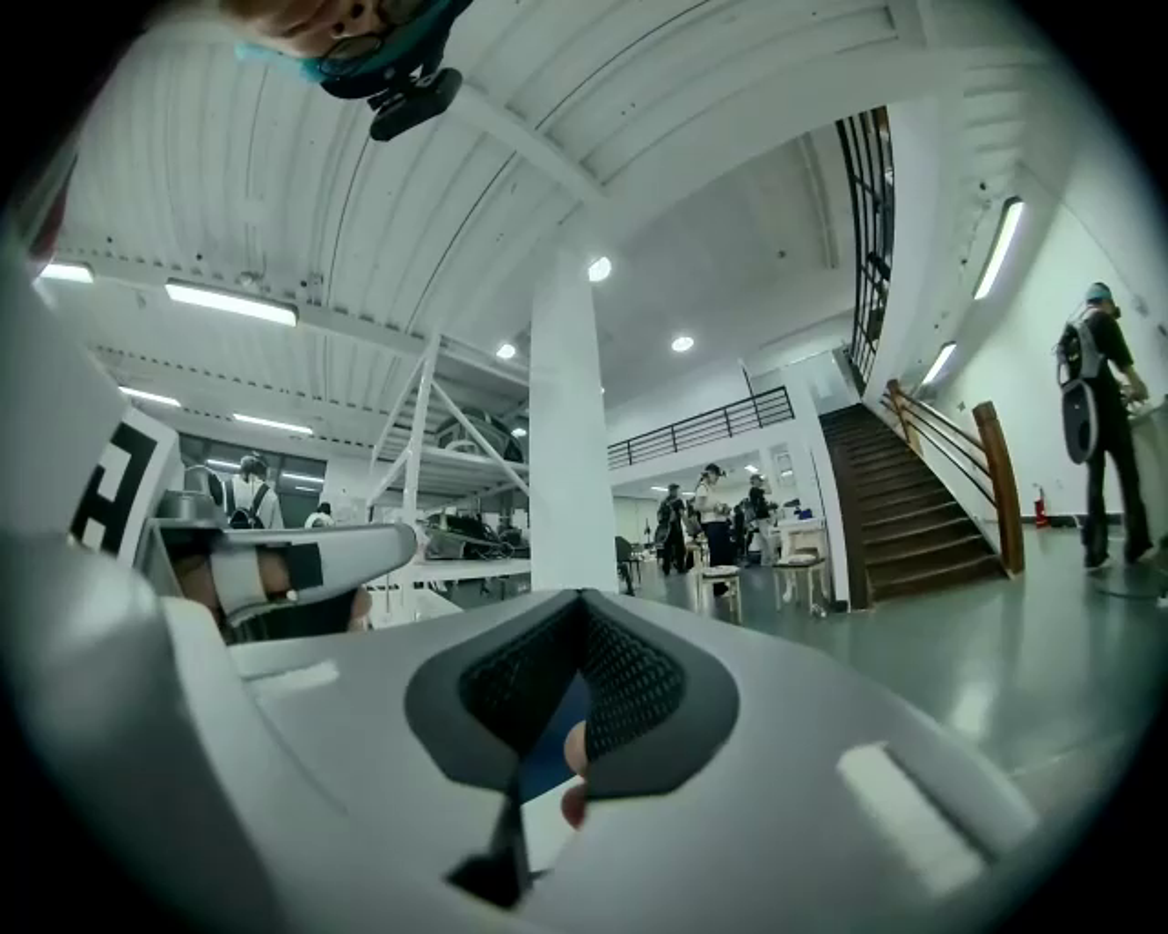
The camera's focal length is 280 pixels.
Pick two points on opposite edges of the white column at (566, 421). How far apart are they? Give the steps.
Physical size ≈ 30.8 cm
Endpoints: (529, 423), (604, 420)
Apparent size = √((604 − 529)² + (423 − 420)²) = 75 px
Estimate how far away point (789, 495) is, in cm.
424.6
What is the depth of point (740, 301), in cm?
496.9
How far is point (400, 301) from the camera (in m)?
1.742
